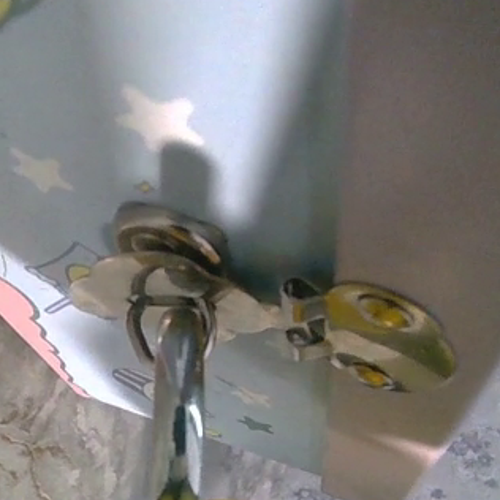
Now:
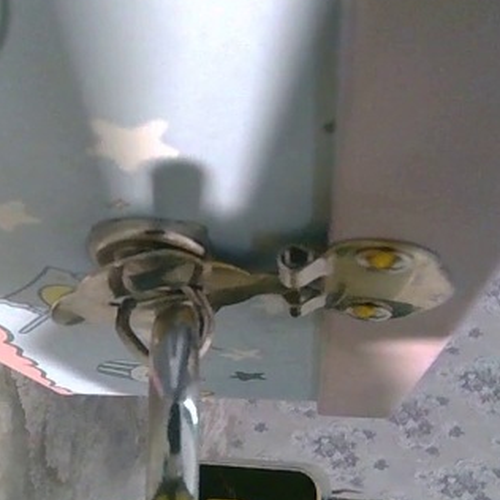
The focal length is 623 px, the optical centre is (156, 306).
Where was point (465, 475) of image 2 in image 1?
out of view
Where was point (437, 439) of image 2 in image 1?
[497, 471]
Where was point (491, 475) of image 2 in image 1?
out of view
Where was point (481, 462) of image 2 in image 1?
out of view
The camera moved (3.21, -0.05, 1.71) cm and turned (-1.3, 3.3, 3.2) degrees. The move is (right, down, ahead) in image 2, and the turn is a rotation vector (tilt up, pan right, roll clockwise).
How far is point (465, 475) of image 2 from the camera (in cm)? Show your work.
Same point in image 1: out of view, so can't triangulate
Depth ≈ 62.8 cm
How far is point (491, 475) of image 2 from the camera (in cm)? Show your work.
Same point in image 1: out of view, so can't triangulate
Depth ≈ 62.4 cm
